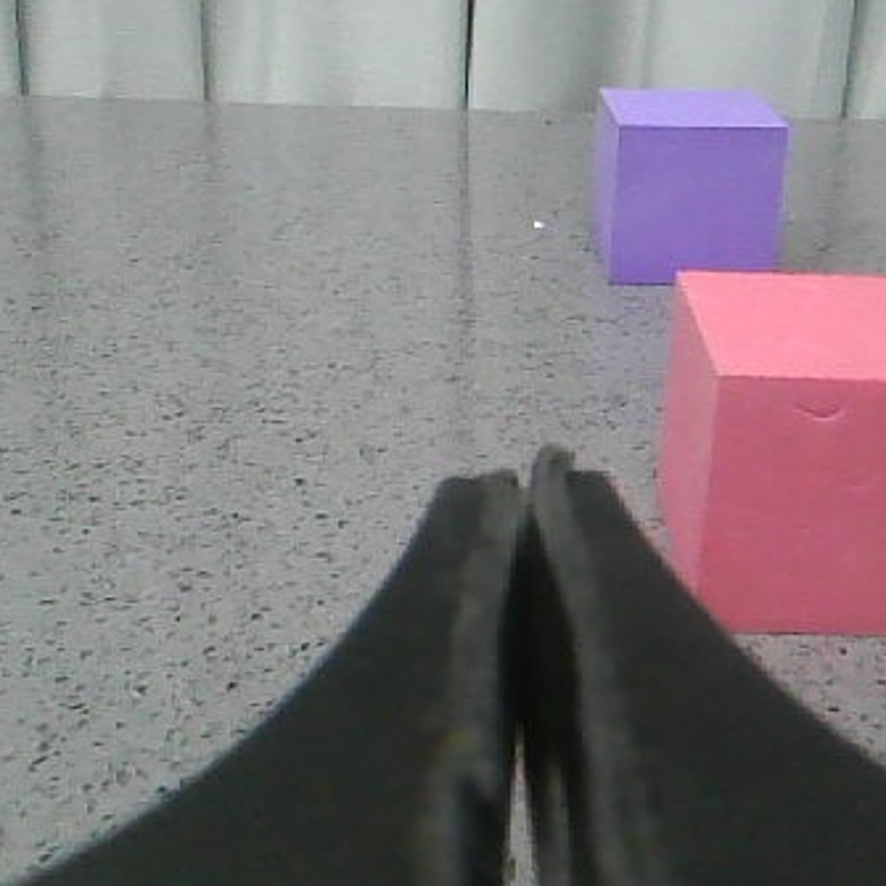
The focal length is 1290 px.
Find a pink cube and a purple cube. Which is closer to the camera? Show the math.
Pink cube: at (839, 408), depth ≈ 25.7 cm
Purple cube: at (691, 160), depth ≈ 45.4 cm
Depths: 25.7 < 45.4
Answer: pink cube
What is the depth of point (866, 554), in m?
0.270
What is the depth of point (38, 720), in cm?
24.3
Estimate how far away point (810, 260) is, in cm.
50.5
